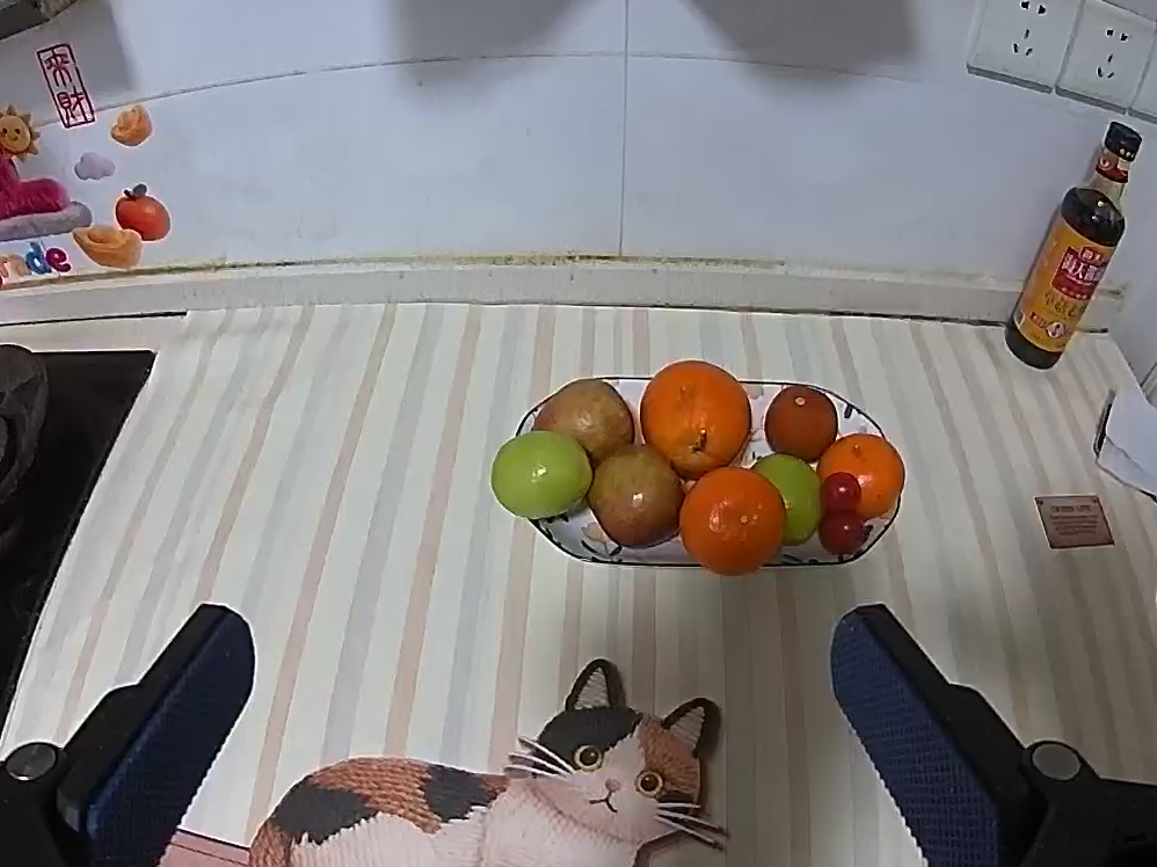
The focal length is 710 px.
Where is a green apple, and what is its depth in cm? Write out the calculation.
Location: (543, 471)
Endpoints: (492, 490), (588, 458)
Apparent size = sqrt((588 - 492)^2 + (490 - 458)^2) = 101 px
True size: about 6.2 cm
Distance from the camera = focal length * true size / apparent size = 710 * 6.2 / 101 = 43.6 cm
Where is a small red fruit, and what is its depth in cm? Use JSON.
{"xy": [838, 533], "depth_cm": 42.3}
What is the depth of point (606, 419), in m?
0.463
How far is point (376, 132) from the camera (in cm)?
52.4
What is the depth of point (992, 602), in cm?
41.8
